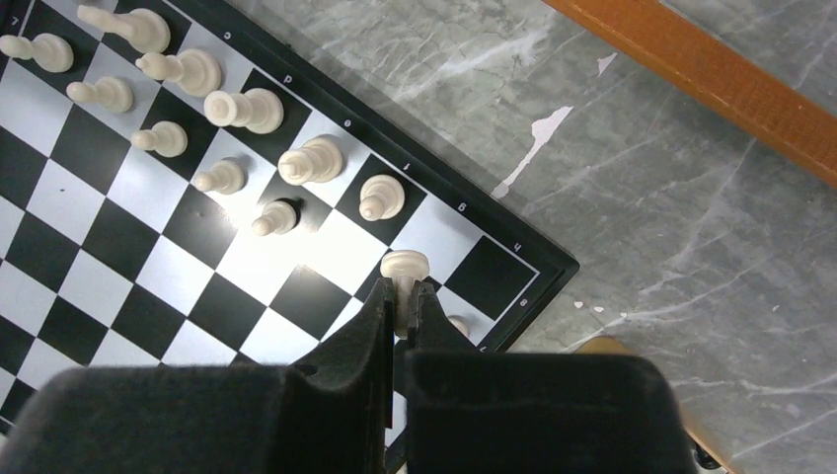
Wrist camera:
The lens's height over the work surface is 210 millimeters.
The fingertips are 72 millimeters off the work surface.
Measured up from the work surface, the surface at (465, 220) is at 17 millimeters.
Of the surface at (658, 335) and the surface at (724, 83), the surface at (658, 335) is lower.
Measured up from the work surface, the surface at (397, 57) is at 0 millimeters.
